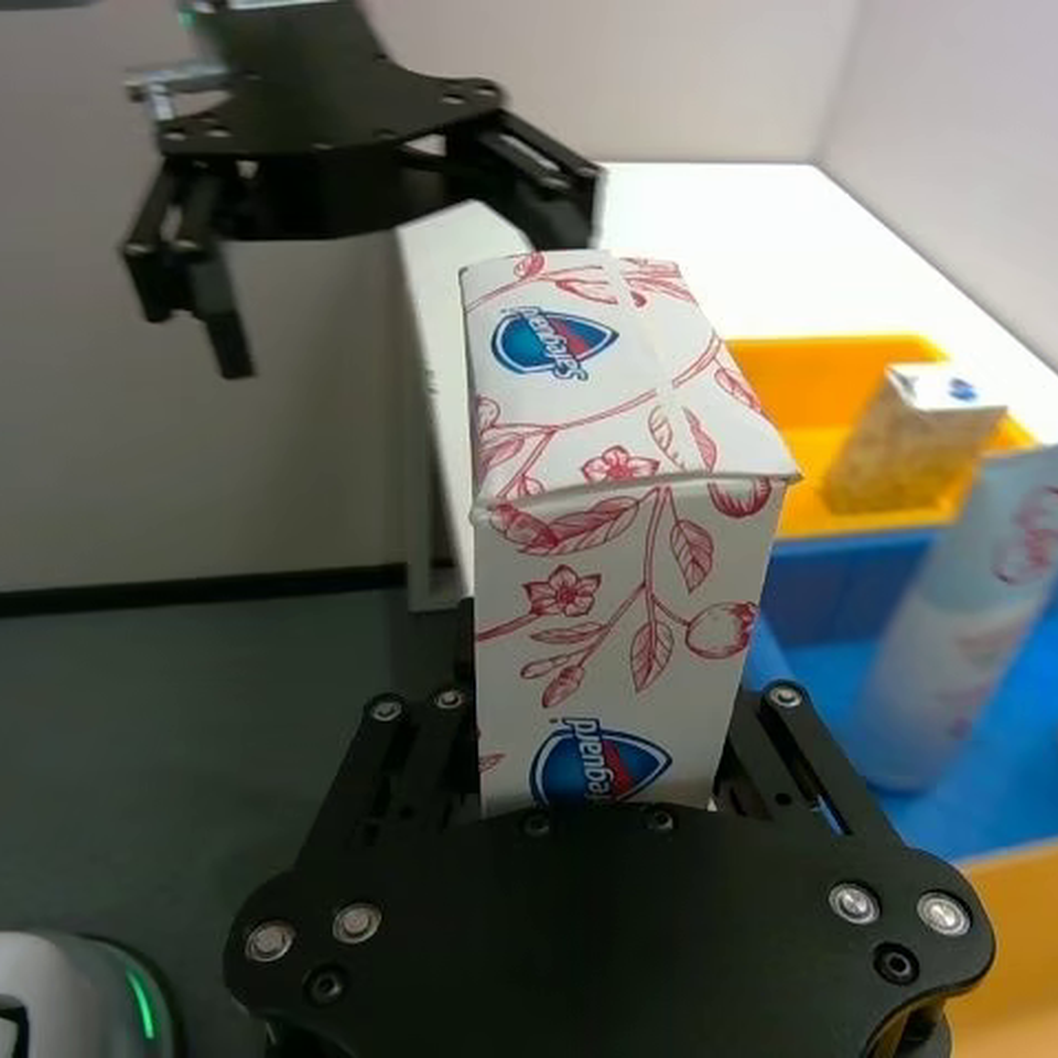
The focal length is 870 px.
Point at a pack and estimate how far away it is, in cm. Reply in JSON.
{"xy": [607, 516], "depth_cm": 9.6}
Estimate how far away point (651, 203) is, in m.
0.868
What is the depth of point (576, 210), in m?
0.217
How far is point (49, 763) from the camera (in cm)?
109.0
